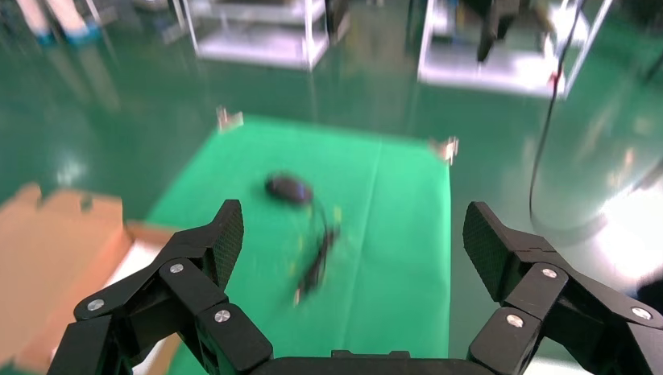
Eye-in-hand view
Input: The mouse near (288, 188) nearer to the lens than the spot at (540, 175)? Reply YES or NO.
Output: YES
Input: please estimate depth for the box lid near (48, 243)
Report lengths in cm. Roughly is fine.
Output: 61 centimetres
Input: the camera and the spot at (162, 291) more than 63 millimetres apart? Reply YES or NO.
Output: YES
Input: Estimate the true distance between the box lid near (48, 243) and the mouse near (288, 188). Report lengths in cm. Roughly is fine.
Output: 43 centimetres
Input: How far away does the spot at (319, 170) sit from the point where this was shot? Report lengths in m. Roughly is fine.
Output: 0.77 metres
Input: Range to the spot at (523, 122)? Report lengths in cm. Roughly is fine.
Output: 227 centimetres
